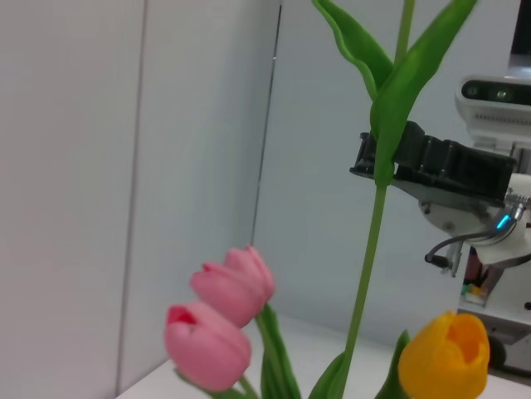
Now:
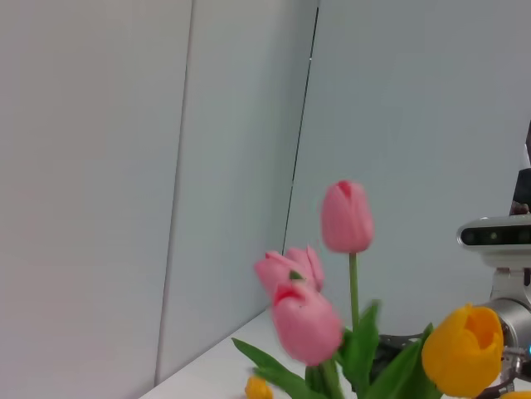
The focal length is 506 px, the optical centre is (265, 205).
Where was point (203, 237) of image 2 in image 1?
[166, 235]
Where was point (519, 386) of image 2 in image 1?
[490, 380]
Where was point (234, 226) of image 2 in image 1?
[199, 223]
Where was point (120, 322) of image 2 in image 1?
[75, 328]
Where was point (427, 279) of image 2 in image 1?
[397, 273]
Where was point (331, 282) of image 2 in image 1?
[301, 278]
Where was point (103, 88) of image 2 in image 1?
[48, 75]
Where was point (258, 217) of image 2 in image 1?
[225, 213]
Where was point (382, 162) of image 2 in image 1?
[350, 155]
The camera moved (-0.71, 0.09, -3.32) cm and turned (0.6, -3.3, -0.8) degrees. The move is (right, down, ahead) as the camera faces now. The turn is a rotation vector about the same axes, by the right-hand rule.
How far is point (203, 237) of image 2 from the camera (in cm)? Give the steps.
Same point in image 1: (166, 235)
Lens distortion: small
Without the rotation = (166, 235) rotated by (-0.6, 3.3, 0.8) degrees = (195, 239)
Shift in x = 195 − 203 = -8 px, too small to triangulate
Estimated depth ≈ 79.5 cm
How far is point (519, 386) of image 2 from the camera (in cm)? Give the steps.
Same point in image 1: (490, 380)
Lens distortion: small
Without the rotation = (490, 380) rotated by (-0.6, 3.3, 0.8) degrees = (524, 394)
Shift in y = 394 − 386 = 8 px, too small to triangulate
Estimated depth ≈ 92.4 cm
